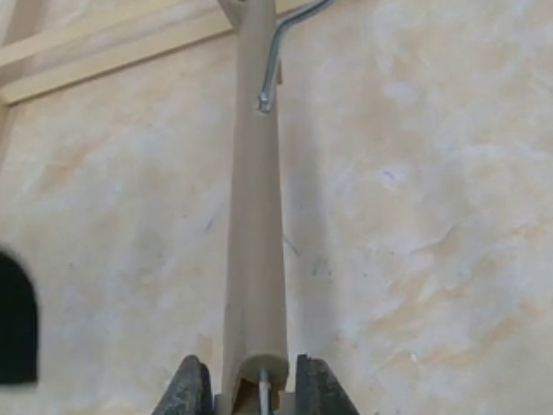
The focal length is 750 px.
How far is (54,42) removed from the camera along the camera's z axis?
1.810ft

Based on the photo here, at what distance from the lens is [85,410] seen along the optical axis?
0.415 meters

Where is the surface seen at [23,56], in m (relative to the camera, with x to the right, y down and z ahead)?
(-0.184, -0.109, 0.557)

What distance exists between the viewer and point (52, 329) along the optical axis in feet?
1.507

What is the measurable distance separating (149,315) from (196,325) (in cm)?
3.5

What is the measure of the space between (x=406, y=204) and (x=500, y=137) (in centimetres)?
6.0

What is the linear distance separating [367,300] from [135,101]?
254 millimetres

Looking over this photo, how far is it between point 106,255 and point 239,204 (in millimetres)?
305

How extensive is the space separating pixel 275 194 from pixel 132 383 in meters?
0.256

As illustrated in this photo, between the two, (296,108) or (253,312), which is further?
(296,108)

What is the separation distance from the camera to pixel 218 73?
0.520m

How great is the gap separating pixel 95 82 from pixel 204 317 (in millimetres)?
245

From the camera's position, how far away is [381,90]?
1.470 feet

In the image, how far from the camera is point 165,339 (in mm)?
418

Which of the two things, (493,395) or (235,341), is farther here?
(493,395)

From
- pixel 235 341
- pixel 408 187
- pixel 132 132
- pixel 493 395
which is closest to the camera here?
pixel 235 341

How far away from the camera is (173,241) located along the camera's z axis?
0.455m

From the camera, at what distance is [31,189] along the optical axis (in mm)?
542

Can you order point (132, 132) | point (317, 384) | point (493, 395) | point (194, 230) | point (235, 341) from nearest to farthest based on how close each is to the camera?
point (317, 384) < point (235, 341) < point (493, 395) < point (194, 230) < point (132, 132)

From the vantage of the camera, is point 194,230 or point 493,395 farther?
point 194,230

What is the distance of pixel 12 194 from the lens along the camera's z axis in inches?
21.59

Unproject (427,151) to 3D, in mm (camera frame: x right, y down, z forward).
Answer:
(82, -30, 410)

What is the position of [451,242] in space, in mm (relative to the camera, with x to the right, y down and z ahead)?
(88, 18, 372)
